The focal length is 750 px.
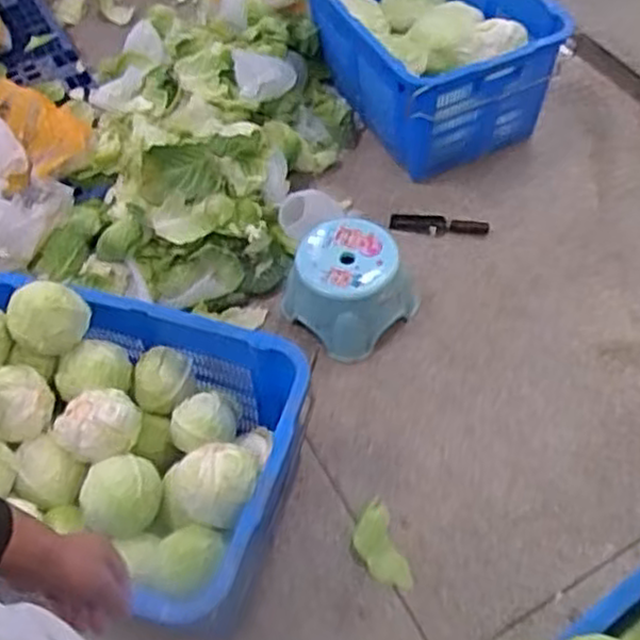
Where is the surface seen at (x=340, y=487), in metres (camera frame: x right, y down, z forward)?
(0.042, 0.337, 1.540)

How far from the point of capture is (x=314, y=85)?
2.08 m

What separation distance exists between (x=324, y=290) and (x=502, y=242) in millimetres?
526

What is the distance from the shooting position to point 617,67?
2.17 meters

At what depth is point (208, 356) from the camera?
1412mm

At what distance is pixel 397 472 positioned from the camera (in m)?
1.54

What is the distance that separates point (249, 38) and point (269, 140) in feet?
1.21

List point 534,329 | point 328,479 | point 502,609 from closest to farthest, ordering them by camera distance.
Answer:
1. point 502,609
2. point 328,479
3. point 534,329

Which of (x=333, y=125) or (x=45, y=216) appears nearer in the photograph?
(x=45, y=216)

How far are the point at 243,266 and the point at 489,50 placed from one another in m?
0.83

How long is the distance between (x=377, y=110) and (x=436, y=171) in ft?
0.82

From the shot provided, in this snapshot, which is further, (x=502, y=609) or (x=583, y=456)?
(x=583, y=456)

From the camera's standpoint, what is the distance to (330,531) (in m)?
1.45

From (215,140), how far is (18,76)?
695 millimetres

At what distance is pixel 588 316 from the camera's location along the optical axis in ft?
5.56

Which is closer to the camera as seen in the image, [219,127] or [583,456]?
[583,456]

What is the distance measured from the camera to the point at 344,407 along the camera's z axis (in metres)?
1.62

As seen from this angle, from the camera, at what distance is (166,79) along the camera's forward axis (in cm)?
187.1

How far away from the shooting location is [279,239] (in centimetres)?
180.2

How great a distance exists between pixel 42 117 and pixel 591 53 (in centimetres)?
152.2

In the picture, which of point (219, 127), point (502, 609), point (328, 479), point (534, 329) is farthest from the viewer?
point (219, 127)

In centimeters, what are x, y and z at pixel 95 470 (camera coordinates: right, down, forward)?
(-36.6, 24.4, 125.6)

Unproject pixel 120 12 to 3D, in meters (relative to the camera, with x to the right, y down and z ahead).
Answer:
(-0.661, -1.023, 2.494)
